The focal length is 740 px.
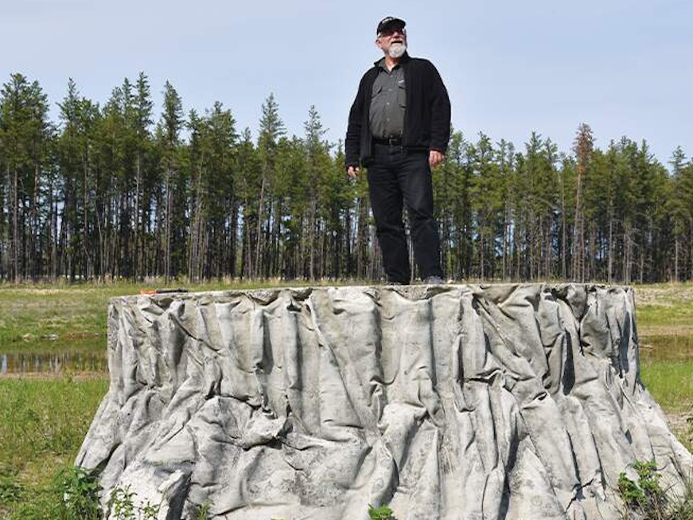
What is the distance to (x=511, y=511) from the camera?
5.00 m

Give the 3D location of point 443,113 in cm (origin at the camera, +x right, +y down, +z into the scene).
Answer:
(83, -125, 629)

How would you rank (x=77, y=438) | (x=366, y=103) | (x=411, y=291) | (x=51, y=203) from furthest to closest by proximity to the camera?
(x=51, y=203), (x=77, y=438), (x=366, y=103), (x=411, y=291)

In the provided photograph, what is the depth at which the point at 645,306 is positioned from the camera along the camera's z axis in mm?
39290

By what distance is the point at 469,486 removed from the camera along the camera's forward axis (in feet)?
16.3

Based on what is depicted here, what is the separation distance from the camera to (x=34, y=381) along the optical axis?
1451 cm

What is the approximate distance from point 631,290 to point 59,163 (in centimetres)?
6515

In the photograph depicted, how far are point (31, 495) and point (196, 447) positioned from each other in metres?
2.66

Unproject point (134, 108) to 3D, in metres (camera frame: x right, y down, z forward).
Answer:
(-18.30, -13.10, 65.49)

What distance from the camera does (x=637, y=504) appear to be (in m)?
5.40

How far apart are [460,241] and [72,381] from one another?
220 ft

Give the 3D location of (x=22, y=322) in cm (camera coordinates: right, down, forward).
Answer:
(-1240, 239, 2912)

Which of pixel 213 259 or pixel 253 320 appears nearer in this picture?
pixel 253 320

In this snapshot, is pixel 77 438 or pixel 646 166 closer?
pixel 77 438

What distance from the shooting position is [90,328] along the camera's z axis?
28585mm

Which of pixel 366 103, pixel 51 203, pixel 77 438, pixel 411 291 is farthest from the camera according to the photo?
pixel 51 203

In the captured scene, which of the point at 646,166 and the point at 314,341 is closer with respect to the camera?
the point at 314,341

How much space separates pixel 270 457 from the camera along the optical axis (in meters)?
5.25

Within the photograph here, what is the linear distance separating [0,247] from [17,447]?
65.3 m

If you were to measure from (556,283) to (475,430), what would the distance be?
4.47 feet

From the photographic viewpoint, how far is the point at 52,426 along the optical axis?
10.4 m

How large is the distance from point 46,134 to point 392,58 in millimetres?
62087

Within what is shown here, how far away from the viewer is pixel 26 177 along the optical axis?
6401cm
